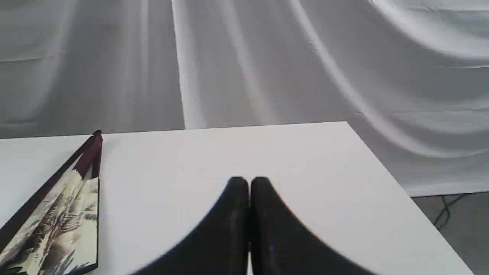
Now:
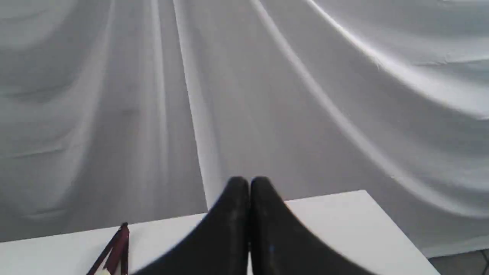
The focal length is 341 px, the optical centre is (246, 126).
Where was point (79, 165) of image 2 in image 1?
[55, 76]
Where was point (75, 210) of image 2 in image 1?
[50, 123]
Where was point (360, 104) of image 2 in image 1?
[350, 42]
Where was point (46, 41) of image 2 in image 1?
out of view
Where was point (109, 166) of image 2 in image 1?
[86, 80]
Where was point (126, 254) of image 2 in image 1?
[98, 160]
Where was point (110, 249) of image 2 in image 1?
[81, 153]
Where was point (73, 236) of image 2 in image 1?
[46, 142]
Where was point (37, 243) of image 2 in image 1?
[8, 145]
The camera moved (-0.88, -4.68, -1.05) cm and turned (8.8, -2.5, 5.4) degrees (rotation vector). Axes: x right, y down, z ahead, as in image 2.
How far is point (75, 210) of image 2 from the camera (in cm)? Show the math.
Same point in image 1: (50, 123)
Lens distortion: small
Without the rotation = (50, 123) rotated by (-8.8, 2.5, -5.4) degrees = (70, 193)
Disparity in y = 193 - 210 = -17 px
Pixels from centre = 193 - 126 = 67 px
Depth = (focal length * move down - pixels from centre * move ahead) / disparity = (341 * (-4.68) - 67 * (-1.05)) / (-17) = (-1595.88 - (-70.35)) / (-17) = -1525.53 / (-17) = 89.7 cm
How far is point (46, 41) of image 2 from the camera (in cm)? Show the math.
Same point in image 1: out of view, so can't triangulate
Depth ≈ 78.5 cm
